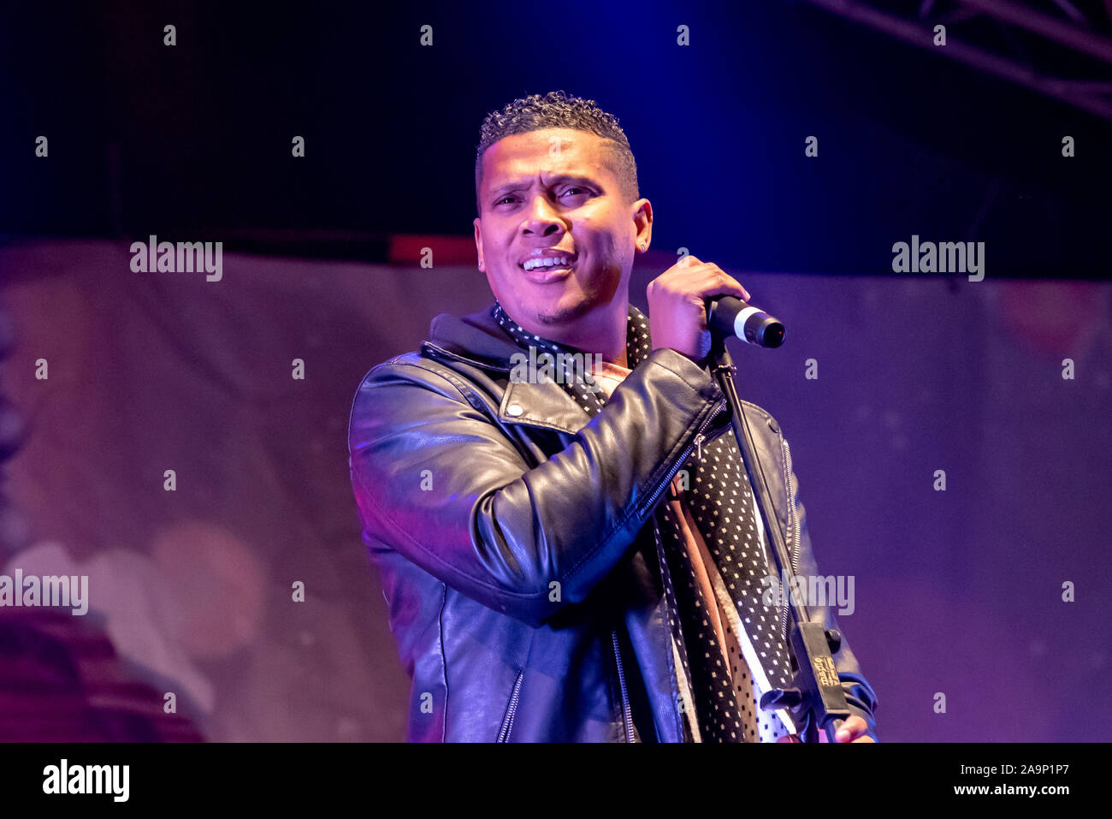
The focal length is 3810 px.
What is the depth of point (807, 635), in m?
3.427
